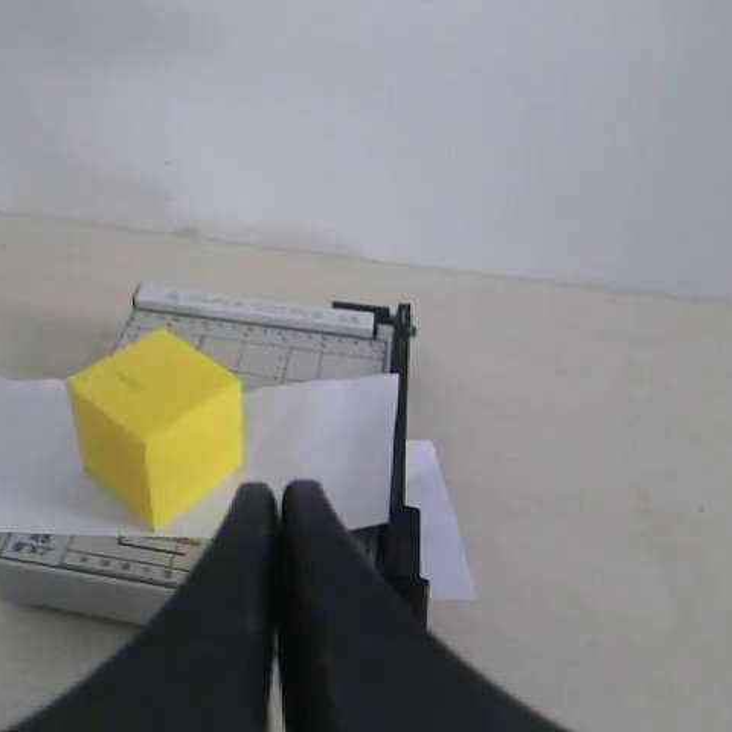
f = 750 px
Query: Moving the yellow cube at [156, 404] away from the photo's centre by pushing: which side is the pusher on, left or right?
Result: right
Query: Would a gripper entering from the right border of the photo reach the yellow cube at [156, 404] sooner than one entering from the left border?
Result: no
